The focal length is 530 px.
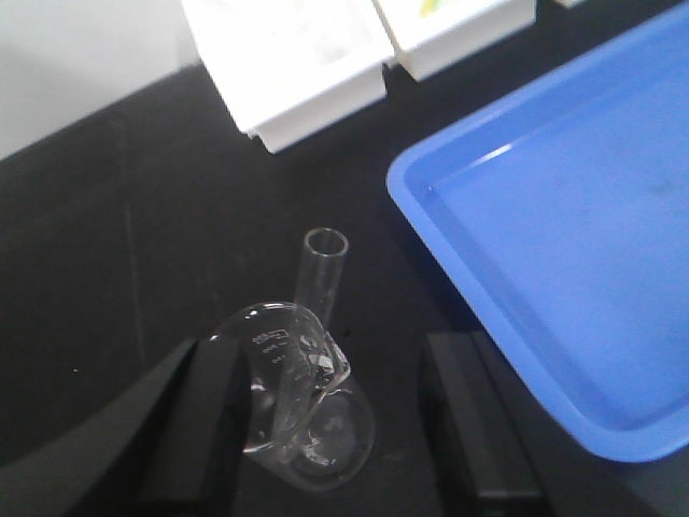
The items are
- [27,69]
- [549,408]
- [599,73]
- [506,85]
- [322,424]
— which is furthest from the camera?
[27,69]

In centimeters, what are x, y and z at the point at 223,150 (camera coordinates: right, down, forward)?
(-11.6, -9.2, 56.5)

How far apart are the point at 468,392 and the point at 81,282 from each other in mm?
492

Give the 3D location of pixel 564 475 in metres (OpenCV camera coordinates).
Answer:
(0.032, 0.033, 0.074)

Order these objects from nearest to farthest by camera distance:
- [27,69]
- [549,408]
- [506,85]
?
[549,408] < [506,85] < [27,69]

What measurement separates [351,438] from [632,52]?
1.161ft

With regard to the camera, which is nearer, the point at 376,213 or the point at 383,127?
the point at 376,213

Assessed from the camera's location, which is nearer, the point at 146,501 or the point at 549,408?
the point at 146,501

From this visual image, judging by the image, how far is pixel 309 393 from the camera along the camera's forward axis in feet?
0.862

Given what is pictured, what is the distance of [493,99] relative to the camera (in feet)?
1.549

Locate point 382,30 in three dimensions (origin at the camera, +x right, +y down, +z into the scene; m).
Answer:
(0.044, -0.179, 0.464)

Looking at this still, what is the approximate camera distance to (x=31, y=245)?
0.573m

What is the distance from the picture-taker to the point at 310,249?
226 mm

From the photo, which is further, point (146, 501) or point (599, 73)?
point (599, 73)

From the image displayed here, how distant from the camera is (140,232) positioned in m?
0.525

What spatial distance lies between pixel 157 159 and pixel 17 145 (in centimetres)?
23.8

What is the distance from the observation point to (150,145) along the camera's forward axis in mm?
619

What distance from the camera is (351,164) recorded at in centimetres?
48.3

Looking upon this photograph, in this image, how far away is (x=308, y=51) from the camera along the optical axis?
0.526 meters

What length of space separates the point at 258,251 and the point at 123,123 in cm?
33.6

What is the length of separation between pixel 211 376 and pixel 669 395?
0.918 ft

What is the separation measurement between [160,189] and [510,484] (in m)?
0.533

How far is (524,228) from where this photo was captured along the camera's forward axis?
379 millimetres
